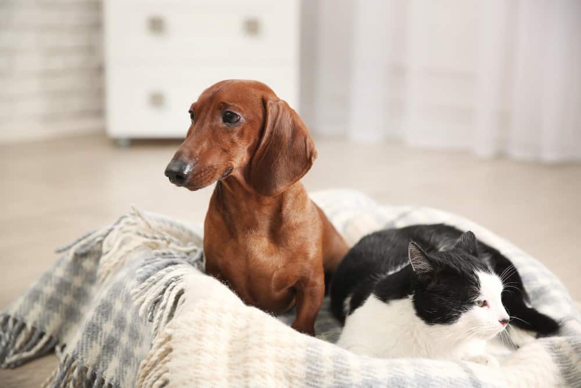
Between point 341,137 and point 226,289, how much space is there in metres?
2.48

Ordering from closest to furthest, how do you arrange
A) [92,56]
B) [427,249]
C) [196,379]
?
1. [196,379]
2. [427,249]
3. [92,56]

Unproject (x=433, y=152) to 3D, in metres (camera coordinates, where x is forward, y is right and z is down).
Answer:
(3.10, 0.64, -0.18)

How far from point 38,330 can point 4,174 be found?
1.43 m

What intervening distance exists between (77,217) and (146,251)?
102 centimetres

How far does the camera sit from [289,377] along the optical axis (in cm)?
92

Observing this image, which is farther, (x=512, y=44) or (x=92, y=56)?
(x=92, y=56)

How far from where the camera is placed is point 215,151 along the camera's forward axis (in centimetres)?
100

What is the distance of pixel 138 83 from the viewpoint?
3012 mm

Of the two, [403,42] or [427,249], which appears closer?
[427,249]

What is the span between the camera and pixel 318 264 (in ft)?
3.85

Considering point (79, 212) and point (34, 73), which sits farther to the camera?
point (34, 73)

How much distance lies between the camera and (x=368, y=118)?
3324mm

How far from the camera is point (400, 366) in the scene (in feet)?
3.18

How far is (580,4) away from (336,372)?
89.0 inches

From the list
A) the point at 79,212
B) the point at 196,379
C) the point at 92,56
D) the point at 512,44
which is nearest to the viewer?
the point at 196,379

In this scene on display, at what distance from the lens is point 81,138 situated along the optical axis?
11.0ft

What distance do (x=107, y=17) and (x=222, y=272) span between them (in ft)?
6.86

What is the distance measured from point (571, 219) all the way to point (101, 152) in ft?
6.38

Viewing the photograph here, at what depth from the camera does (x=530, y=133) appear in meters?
2.91

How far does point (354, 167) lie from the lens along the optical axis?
2832mm

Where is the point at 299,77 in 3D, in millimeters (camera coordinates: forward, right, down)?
(3539, 46, -594)

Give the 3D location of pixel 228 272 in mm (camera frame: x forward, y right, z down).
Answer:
(1144, -102, 130)
